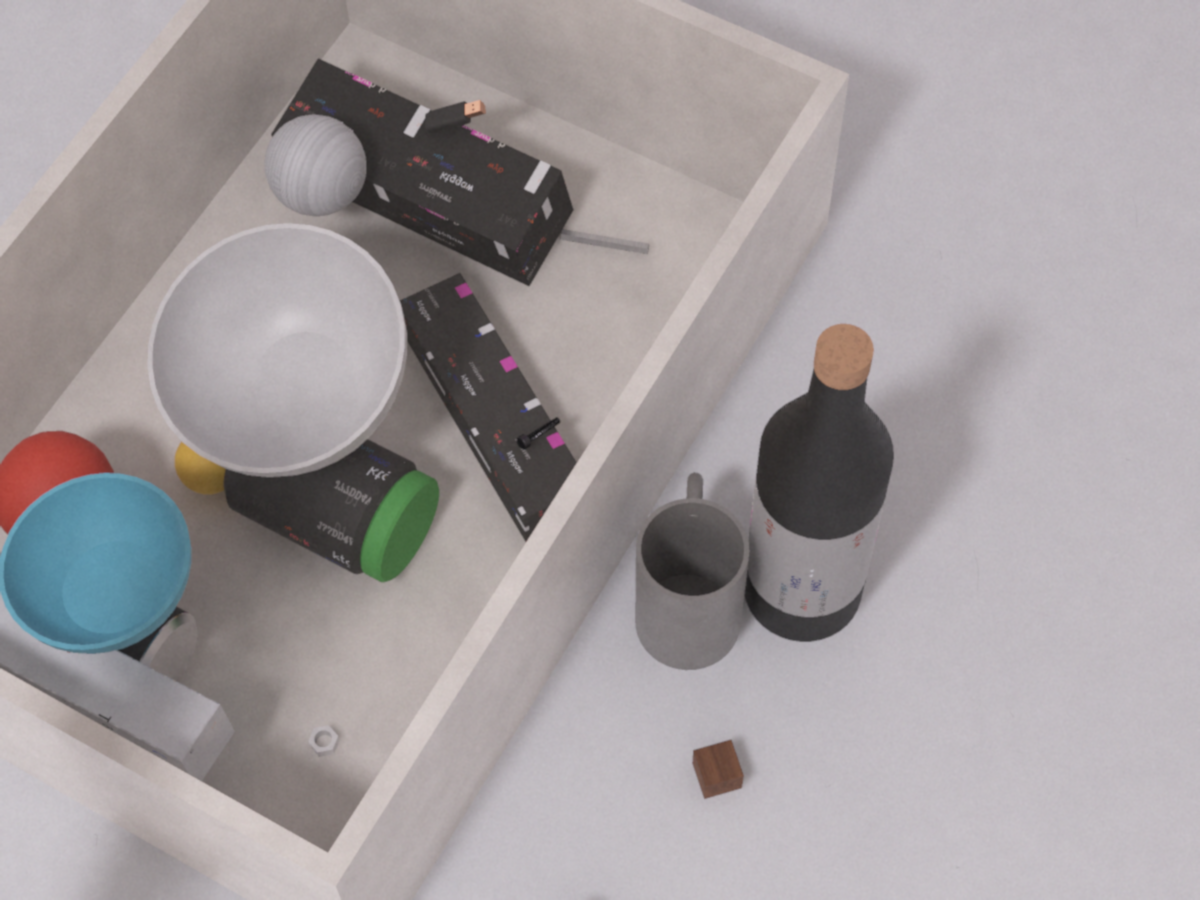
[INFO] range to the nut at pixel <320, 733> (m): 1.34
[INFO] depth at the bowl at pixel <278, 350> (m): 1.37
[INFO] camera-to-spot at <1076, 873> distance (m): 1.30
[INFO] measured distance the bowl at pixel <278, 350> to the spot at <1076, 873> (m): 0.58
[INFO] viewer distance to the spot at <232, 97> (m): 1.49
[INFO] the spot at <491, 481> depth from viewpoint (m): 1.42
